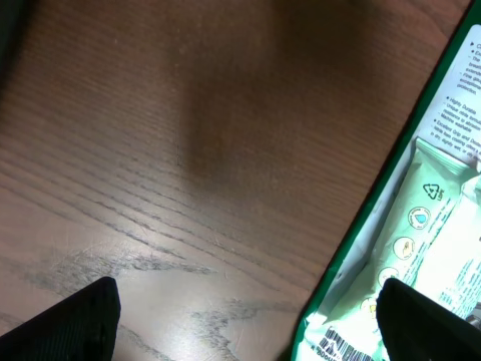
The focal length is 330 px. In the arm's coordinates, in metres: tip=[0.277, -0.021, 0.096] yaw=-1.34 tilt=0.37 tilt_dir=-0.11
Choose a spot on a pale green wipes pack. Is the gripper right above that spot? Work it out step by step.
Pale green wipes pack: pixel (456, 221)
Spot straight below the gripper: (222, 216)
Offset right in the image ≈ 0.131 m
Offset up in the image ≈ 0.002 m
Image right, in the arm's axes = (cos(yaw), sin(yaw)) = (cos(-1.34), sin(-1.34)) = (0.229, -0.973)
Image up, in the arm's axes = (-sin(yaw), cos(yaw)) = (0.973, 0.229)
Move = offset right × image right + offset up × image up = 0.131 × (0.229, -0.973) + 0.002 × (0.973, 0.229) = (0.032, -0.127) m
Goal = tip + move = (0.277, -0.021) + (0.032, -0.127) = (0.309, -0.148) m
Distance to move = √(0.032² + (-0.127)²) = 0.131 m
Lined up (within 0.02 m)? 0.131 ≥ 0.02, so no
